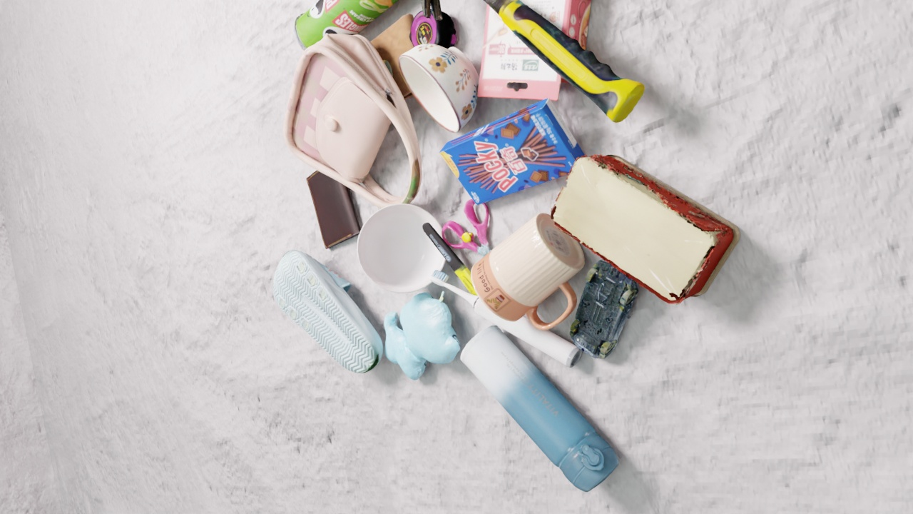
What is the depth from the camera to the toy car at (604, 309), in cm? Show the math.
Edges: (617, 269), (589, 354)
Real size across the line of sight ≈ 9.8 cm
Size in the image = √((617 − 589)² + (354 − 269)²) = 89 px
Focal length ≈ 650 px
Distance from the camera = focal length × real size ÷ size in the image = 650 × 9.8 ÷ 89 = 71.6 cm
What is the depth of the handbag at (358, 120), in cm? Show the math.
Edges: (324, 35), (408, 203)
Real size across the line of sight ≈ 25.8 cm
Size in the image = √((408 − 324)² + (203 − 35)²) = 188 px
Distance from the camera = focal length × real size ÷ size in the image = 650 × 25.8 ÷ 188 = 89.2 cm
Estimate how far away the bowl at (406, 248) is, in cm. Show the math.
Edges: (401, 203), (401, 293)
Real size across the line of sight ≈ 12.1 cm
Size in the image = 293 − 203 = 90 px
Distance from the camera = focal length × real size ÷ size in the image = 650 × 12.1 ÷ 90 = 87.4 cm
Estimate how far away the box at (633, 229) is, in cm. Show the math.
Edges: (566, 180), (717, 273)
Real size across the line of sight ≈ 17.9 cm
Size in the image = √((717 − 566)² + (273 − 180)²) = 177 px
Distance from the camera = focal length × real size ÷ size in the image = 650 × 17.9 ÷ 177 = 65.7 cm
